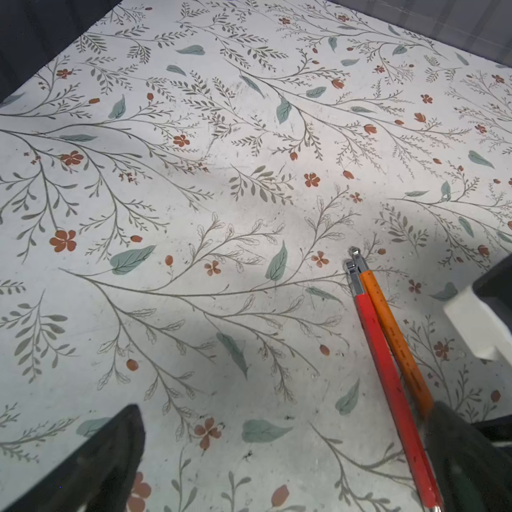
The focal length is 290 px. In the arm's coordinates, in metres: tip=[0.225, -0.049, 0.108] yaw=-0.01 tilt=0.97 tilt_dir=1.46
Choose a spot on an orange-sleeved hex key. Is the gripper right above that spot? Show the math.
Orange-sleeved hex key: at (418, 390)
Where the gripper would land: (257, 424)
Gap right in the picture ≈ 0.109 m
Gap up in the picture ≈ 0.018 m
Picture right, in the arm's axes = (cos(yaw), sin(yaw)) = (cos(-0.01), sin(-0.01)) = (1.000, -0.010)
Picture up, in the arm's axes = (-sin(yaw), cos(yaw)) = (0.010, 1.000)
Move = gap right × picture right + gap up × picture up = 0.109 × (1.000, -0.010) + 0.018 × (0.010, 1.000) = (0.109, 0.017) m
New position = tip + move = (0.225, -0.049) + (0.109, 0.017) = (0.334, -0.032) m
Length of the move = √(0.109² + 0.017²) = 0.110 m
Lined up (within 0.02 m)? 0.110 ≥ 0.02, so no
